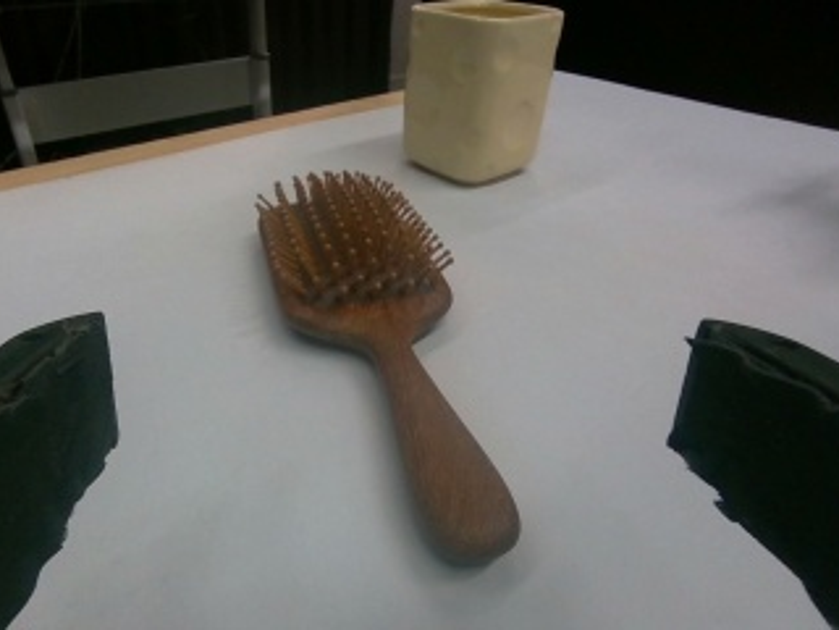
If the brown handle and the brown wooden paddle hairbrush swapped places, would the brown handle look bigger to the camera afterward? no
To make the cup as far from the camera as the brown handle, which way would the cup need to move, away from the camera or toward the camera? toward the camera
To crop the brown wooden paddle hairbrush out of the photo while keeping the brown handle, which edge should you trim from: top or bottom? top
Printing this photo line by line beginning at the top, would the brown wooden paddle hairbrush start printing earlier than the brown handle? yes
